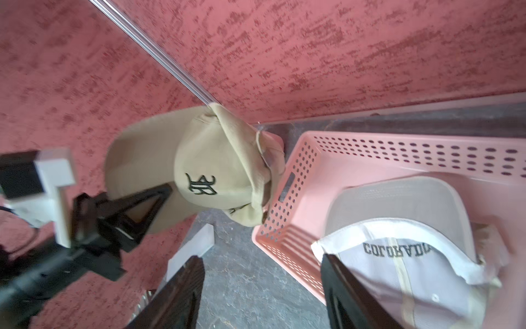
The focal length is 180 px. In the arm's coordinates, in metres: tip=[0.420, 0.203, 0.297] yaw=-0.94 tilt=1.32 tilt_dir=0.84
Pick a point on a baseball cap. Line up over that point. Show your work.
Baseball cap: pixel (196, 149)
Going straight down, the gripper lands at: (392, 322)
Gap right in the picture ≈ -0.110 m
Gap up in the picture ≈ 0.157 m
Picture right, in the arm's axes = (cos(yaw), sin(yaw)) = (cos(-0.94), sin(-0.94)) = (0.590, -0.808)
Picture up, in the arm's axes = (-sin(yaw), cos(yaw)) = (0.808, 0.590)
Move = gap right * picture right + gap up * picture up = -0.110 * (0.590, -0.808) + 0.157 * (0.808, 0.590) = (0.062, 0.182) m
Target = tip + move = (0.420, 0.203) + (0.062, 0.182) = (0.482, 0.385) m
Distance to move = sqrt(0.062^2 + 0.182^2) = 0.192 m
Lined up before the move (within 0.02 m)? 0.192 >= 0.02, so no
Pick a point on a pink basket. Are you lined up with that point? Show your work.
Pink basket: pixel (335, 161)
Going straight down, the gripper lands at: (392, 322)
Gap right in the picture ≈ 0.005 m (measured parallel to the ground, though from here the point appears left of the landing spot)
Gap up in the picture ≈ 0.270 m
Picture right, in the arm's axes = (cos(yaw), sin(yaw)) = (cos(-0.94), sin(-0.94)) = (0.590, -0.808)
Picture up, in the arm's axes = (-sin(yaw), cos(yaw)) = (0.808, 0.590)
Move = gap right * picture right + gap up * picture up = 0.005 * (0.590, -0.808) + 0.270 * (0.808, 0.590) = (0.221, 0.155) m
Target = tip + move = (0.420, 0.203) + (0.221, 0.155) = (0.641, 0.358) m
Distance to move = sqrt(0.221^2 + 0.155^2) = 0.270 m
Lined up (within 0.02 m)? 0.270 >= 0.02, so no
